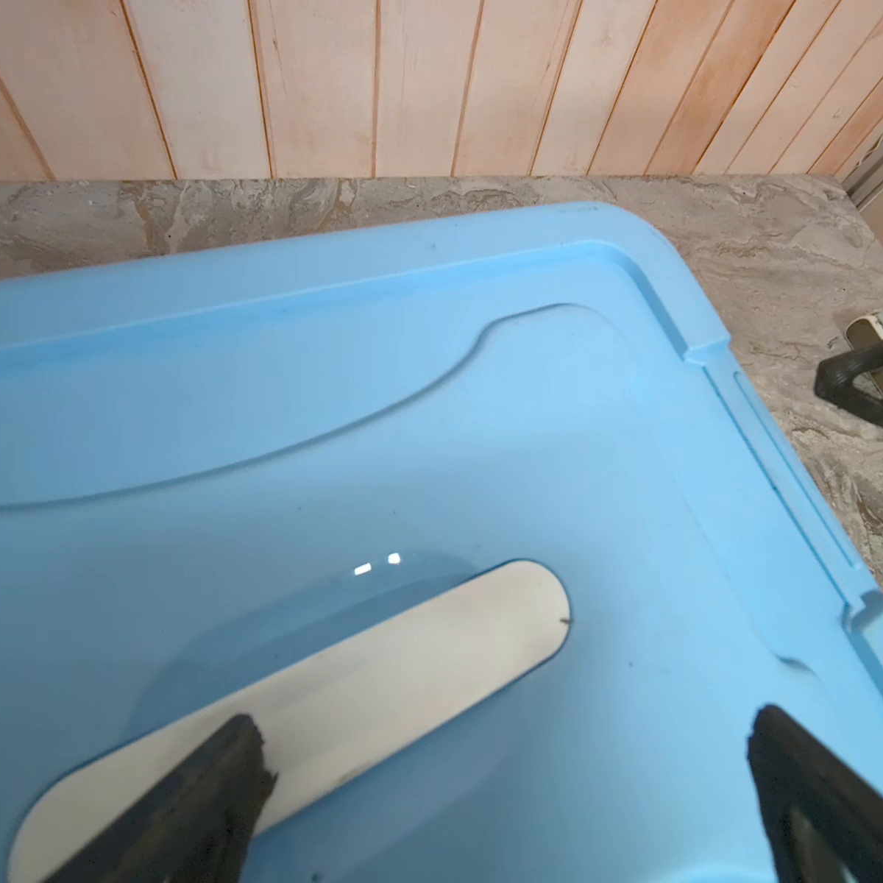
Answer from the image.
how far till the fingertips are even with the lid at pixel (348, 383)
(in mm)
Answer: 72 millimetres.
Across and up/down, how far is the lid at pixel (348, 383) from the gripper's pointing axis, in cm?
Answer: Left: 4.2 centimetres, then up: 4.2 centimetres.
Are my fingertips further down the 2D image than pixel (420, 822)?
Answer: No.
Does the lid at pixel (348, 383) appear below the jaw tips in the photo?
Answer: No.
